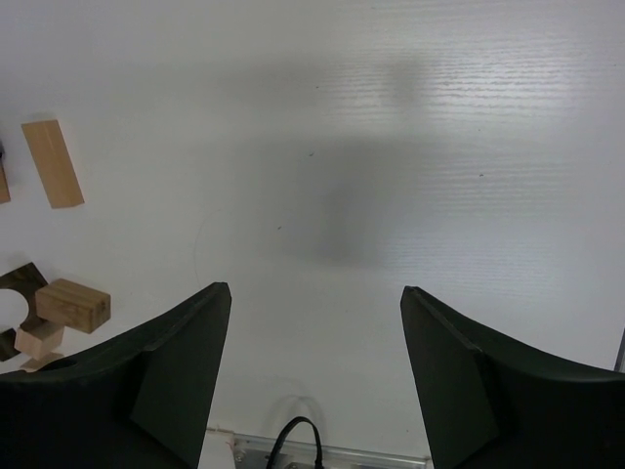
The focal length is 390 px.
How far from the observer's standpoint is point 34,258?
1.272 ft

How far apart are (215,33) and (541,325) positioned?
1.097 ft

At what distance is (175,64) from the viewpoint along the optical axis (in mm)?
290

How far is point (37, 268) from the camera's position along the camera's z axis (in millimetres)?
392

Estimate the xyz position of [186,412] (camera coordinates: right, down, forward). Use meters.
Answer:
(-0.036, 0.047, 0.104)

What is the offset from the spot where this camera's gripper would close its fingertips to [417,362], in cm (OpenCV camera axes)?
(3.5, 1.9, -2.3)

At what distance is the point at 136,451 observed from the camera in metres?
0.076

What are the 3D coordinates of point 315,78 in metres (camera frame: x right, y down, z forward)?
(-0.003, -0.115, 0.273)

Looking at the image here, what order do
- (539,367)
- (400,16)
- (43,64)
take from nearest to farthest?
(539,367) < (400,16) < (43,64)

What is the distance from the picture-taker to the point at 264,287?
0.343 metres

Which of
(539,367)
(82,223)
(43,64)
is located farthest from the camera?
(82,223)

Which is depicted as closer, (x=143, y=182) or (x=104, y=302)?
(x=143, y=182)

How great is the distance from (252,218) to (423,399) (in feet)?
0.756

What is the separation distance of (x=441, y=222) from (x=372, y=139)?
0.082 meters

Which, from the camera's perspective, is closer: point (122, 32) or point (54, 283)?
point (122, 32)

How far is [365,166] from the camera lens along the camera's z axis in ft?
0.946

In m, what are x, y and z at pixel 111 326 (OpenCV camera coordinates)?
(-0.217, 0.092, 0.399)

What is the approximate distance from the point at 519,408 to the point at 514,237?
0.249 m

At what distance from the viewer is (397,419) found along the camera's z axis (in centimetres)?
36.5

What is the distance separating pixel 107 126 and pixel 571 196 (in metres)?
0.364

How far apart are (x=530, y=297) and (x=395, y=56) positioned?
207 millimetres

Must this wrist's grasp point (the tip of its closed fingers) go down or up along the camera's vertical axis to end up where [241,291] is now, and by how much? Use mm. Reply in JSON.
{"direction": "down", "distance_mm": 26}

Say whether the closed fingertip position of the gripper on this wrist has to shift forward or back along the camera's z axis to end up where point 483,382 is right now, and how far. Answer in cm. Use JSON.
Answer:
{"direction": "back", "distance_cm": 7.2}

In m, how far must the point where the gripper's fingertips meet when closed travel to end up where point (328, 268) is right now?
0.175

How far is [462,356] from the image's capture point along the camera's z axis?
88 mm

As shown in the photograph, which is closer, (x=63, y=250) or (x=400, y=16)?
(x=400, y=16)

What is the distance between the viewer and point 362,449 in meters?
0.388
